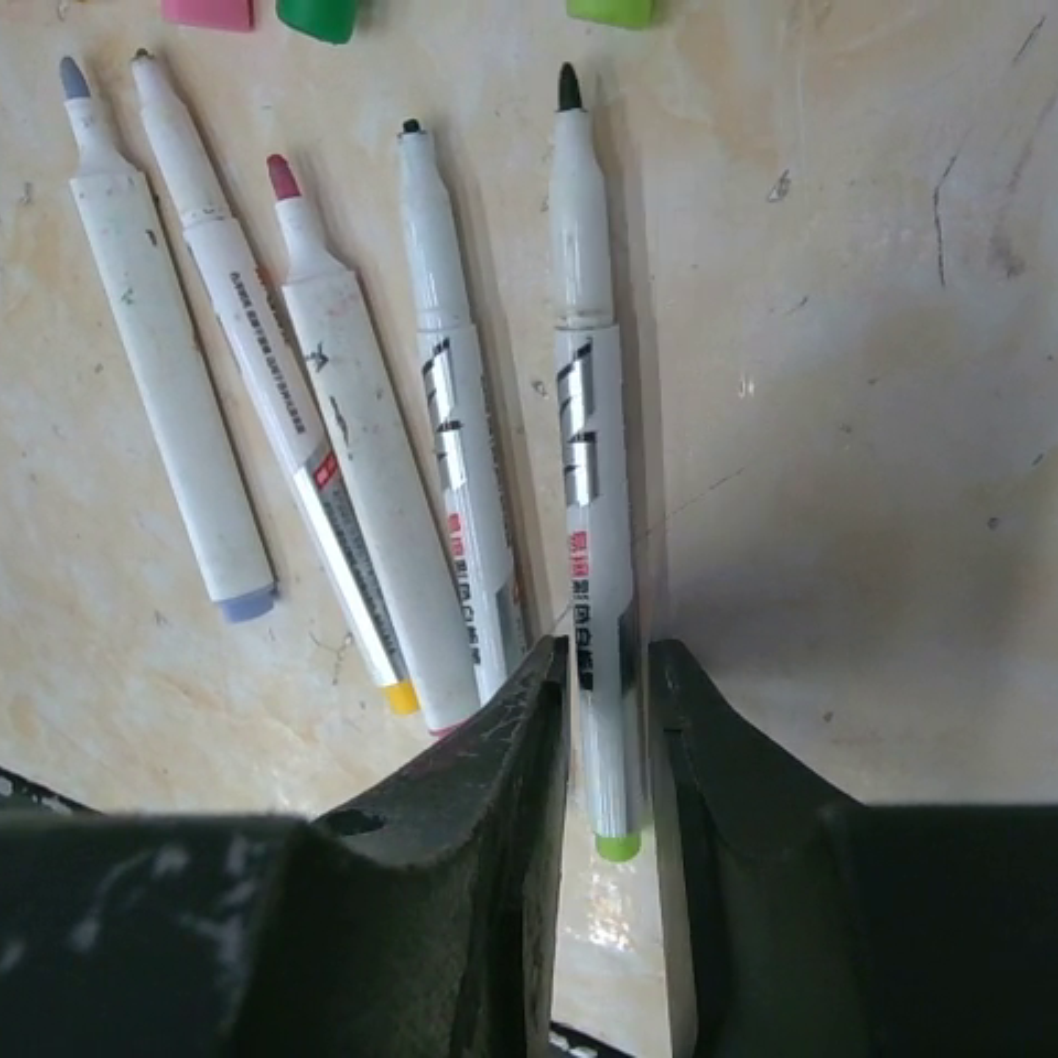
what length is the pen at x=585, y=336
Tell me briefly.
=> 5.2 inches or so.
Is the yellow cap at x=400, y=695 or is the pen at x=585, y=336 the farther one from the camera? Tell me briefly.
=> It's the yellow cap.
